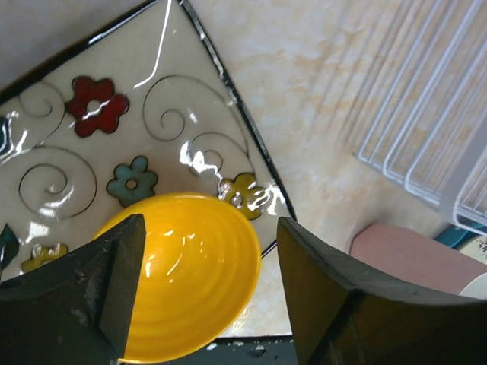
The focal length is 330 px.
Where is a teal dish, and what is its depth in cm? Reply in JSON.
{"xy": [482, 247], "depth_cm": 44.9}
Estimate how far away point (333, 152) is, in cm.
30.5
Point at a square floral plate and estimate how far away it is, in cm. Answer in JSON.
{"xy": [71, 152], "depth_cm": 20.5}
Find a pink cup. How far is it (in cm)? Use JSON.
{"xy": [413, 255], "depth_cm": 30.0}
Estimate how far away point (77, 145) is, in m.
0.206
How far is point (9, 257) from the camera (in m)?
0.210
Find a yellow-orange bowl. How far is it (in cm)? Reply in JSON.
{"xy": [200, 266], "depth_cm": 25.4}
